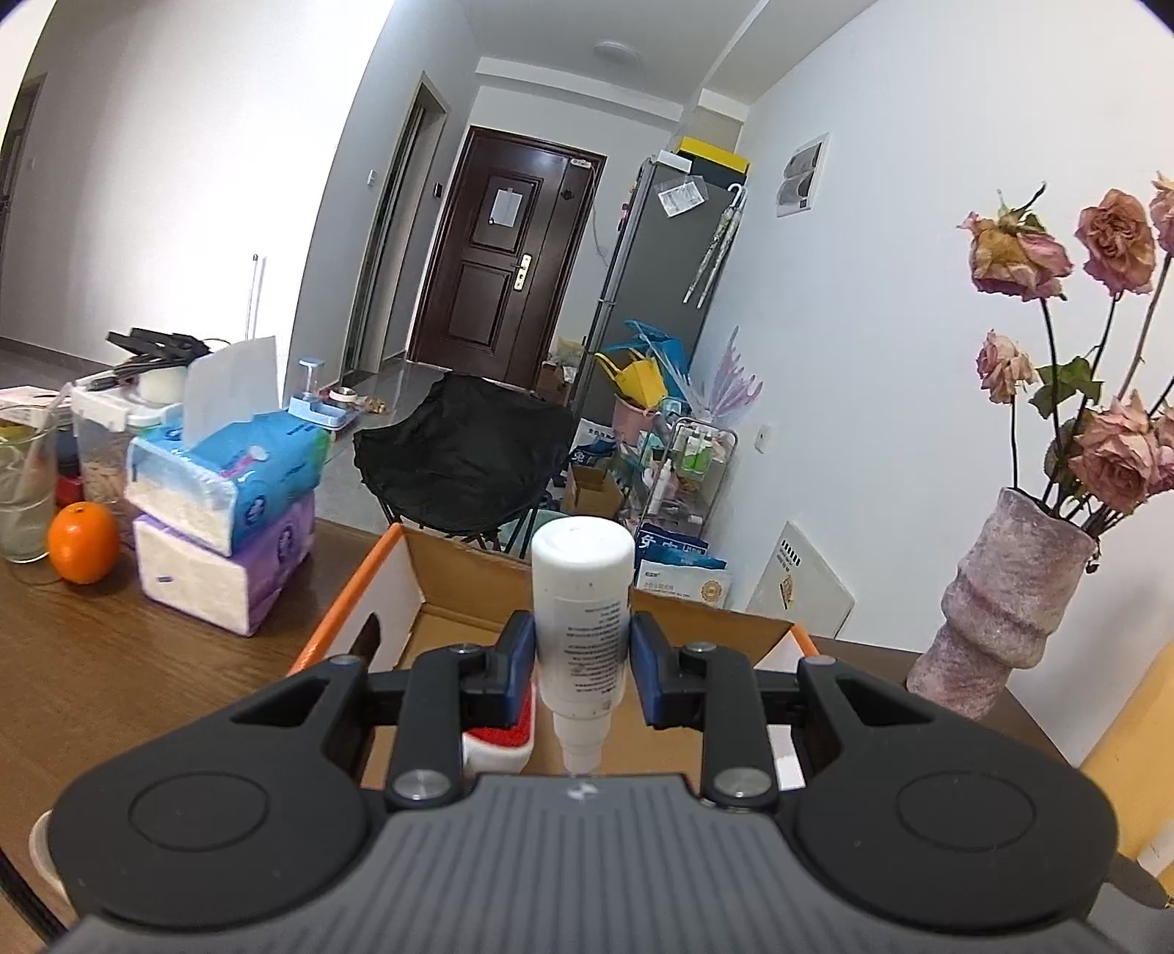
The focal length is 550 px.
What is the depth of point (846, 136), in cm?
145.4
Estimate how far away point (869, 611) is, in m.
0.99
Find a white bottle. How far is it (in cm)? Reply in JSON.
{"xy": [585, 558], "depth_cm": 12.1}
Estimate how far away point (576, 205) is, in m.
3.98
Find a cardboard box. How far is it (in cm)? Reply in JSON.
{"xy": [593, 494], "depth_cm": 214.9}
